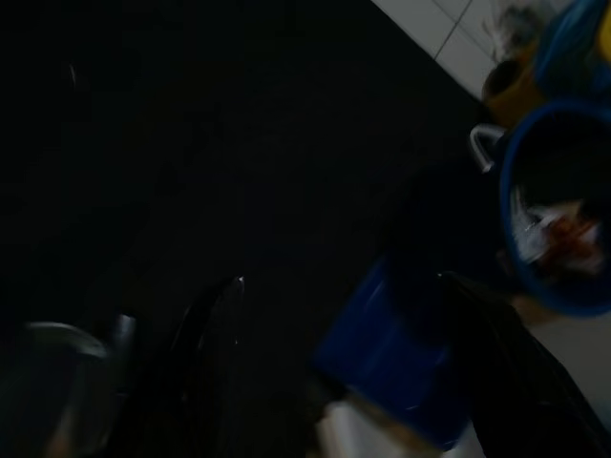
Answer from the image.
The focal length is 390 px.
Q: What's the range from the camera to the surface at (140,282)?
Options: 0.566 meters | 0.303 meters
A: 0.566 meters
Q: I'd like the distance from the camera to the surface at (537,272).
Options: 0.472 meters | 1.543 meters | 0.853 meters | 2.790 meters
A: 0.472 meters
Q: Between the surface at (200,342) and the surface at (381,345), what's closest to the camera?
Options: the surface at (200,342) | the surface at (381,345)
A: the surface at (200,342)
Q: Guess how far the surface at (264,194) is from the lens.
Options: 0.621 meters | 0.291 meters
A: 0.621 meters
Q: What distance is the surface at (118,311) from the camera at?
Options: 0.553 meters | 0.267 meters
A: 0.553 meters
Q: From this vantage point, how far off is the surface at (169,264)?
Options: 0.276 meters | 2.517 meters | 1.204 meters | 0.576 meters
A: 0.576 meters
